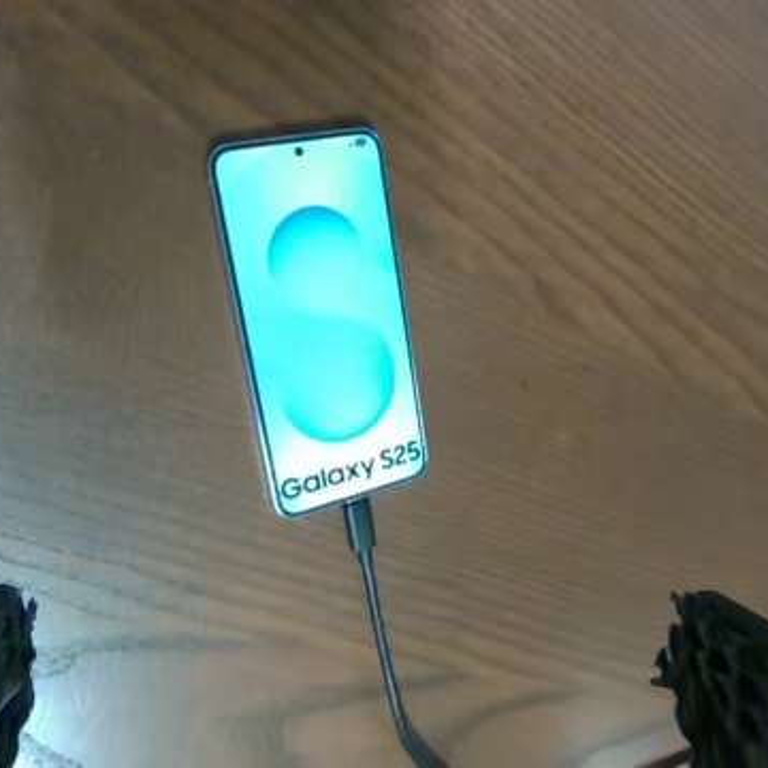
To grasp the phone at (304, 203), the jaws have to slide left.
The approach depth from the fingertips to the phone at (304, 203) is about 19.5 centimetres.
